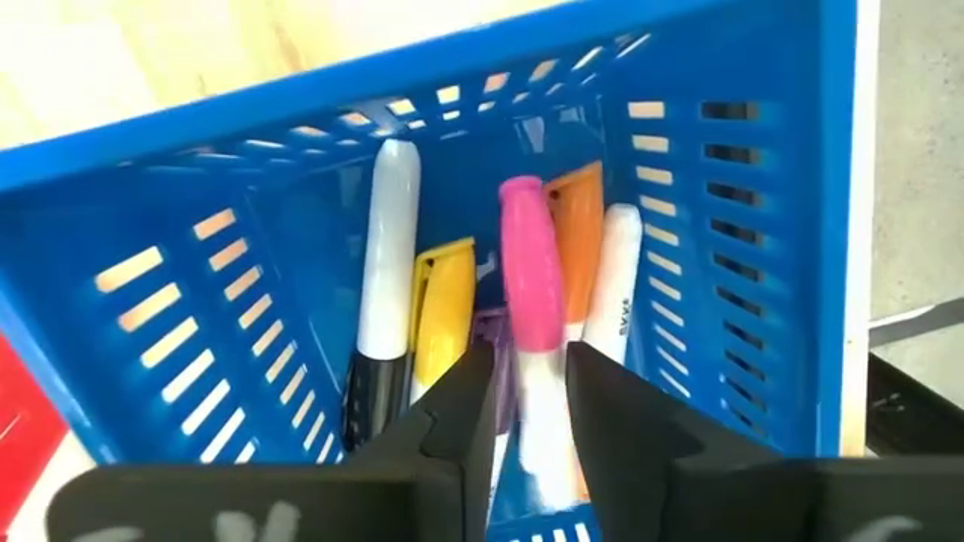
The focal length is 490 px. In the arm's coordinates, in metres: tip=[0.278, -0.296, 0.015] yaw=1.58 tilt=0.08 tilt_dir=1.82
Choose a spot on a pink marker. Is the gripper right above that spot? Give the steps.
Pink marker: at (526, 325)
Going straight down, the gripper lands at: (530, 355)
Offset right in the image ≈ -0.001 m
Offset up in the image ≈ 0.007 m
Image right, in the arm's axes = (cos(yaw), sin(yaw)) = (cos(1.58), sin(1.58)) = (-0.009, 1.000)
Image up, in the arm's axes = (-sin(yaw), cos(yaw)) = (-1.000, -0.009)
Move = offset right · image right + offset up · image up = -0.001 · (-0.009, 1.000) + 0.007 · (-1.000, -0.009) = (-0.007, -0.001) m
Target = tip + move = (0.278, -0.296) + (-0.007, -0.001) = (0.271, -0.297) m
Length of the move = √((-0.007)² + (-0.001)²) = 0.007 m
Lined up (within 0.02 m)? 0.007 < 0.02, so yes
